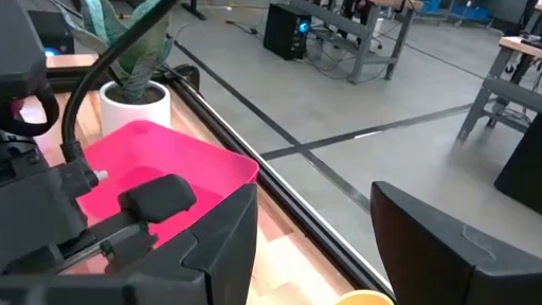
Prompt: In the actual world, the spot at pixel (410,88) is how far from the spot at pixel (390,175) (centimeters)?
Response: 175.3 centimeters

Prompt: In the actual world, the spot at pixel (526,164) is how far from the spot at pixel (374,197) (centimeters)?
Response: 232.3 centimeters

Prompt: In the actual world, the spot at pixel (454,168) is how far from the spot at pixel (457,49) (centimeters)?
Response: 341.1 centimeters

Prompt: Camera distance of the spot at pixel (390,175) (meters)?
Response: 2.088 meters

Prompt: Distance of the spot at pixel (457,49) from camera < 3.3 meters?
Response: no

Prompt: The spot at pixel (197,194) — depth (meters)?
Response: 0.464 meters

